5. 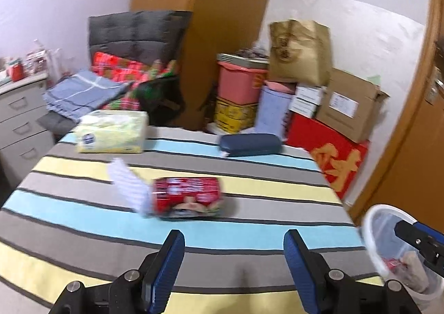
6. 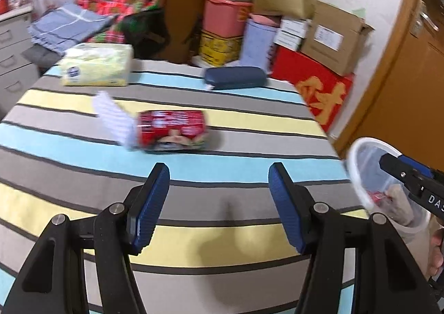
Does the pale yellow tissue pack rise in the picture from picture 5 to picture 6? yes
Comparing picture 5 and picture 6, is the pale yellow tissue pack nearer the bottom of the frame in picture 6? no
